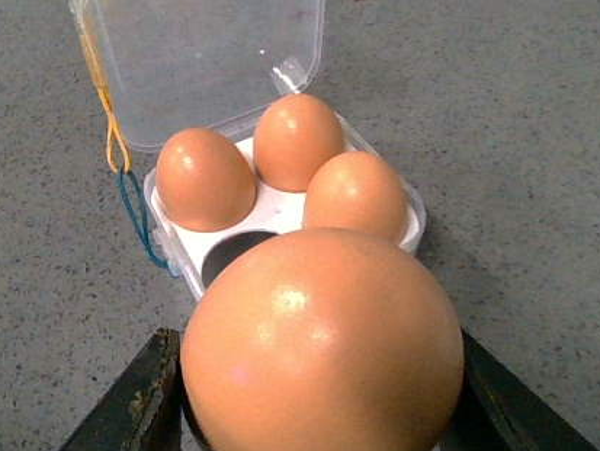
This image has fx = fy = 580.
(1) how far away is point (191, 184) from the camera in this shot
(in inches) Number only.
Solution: 8.9
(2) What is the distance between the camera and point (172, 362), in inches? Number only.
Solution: 3.3
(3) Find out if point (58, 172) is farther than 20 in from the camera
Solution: no
